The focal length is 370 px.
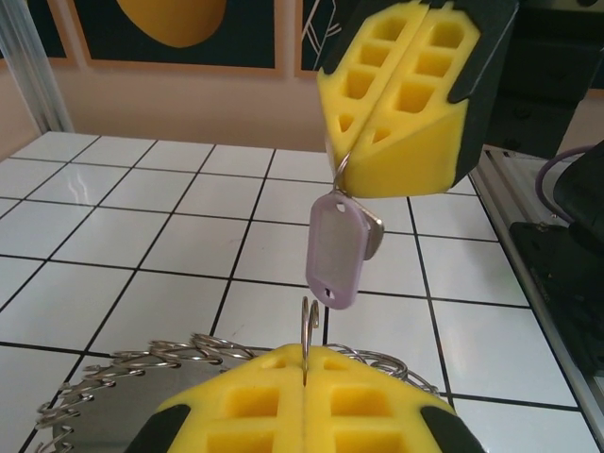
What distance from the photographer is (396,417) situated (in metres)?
0.061

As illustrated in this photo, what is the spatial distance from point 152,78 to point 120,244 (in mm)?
341

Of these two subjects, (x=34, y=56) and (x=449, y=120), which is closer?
(x=449, y=120)

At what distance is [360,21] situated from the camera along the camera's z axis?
0.430 ft

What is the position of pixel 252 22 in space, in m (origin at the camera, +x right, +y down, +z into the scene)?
(-0.072, -0.310, 0.556)

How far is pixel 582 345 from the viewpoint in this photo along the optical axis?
1.046 ft

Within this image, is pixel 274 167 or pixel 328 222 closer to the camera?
pixel 328 222

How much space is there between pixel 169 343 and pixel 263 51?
0.459m

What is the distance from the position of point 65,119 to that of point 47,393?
56.1 cm

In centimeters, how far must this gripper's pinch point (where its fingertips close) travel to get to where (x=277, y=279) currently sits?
29.1

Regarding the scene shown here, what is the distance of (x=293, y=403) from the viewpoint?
6.5 cm

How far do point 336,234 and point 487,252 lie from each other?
0.369 meters

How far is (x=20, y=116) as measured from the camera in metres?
0.625

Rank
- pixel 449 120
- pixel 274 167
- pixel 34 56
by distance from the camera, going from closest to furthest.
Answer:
pixel 449 120
pixel 274 167
pixel 34 56

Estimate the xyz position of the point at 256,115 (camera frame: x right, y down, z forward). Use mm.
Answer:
(-75, -194, 639)

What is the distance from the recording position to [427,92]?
11.2 centimetres

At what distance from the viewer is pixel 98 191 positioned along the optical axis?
19.68 inches

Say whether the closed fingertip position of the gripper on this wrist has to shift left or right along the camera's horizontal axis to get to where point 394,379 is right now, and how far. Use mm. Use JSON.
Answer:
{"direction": "right", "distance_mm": 17}

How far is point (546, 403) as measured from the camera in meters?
0.287

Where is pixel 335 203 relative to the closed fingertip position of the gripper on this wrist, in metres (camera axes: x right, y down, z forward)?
(0.010, -0.042, 0.022)

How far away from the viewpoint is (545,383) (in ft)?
0.984

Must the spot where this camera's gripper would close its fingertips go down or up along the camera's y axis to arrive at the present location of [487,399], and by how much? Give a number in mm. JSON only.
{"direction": "down", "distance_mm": 99}

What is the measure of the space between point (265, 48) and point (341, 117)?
0.522m

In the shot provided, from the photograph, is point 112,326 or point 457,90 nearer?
point 457,90

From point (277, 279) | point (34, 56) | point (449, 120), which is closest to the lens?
point (449, 120)

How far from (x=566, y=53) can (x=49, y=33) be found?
728mm

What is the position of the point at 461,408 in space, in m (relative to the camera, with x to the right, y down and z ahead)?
(0.123, 0.137, 0.283)
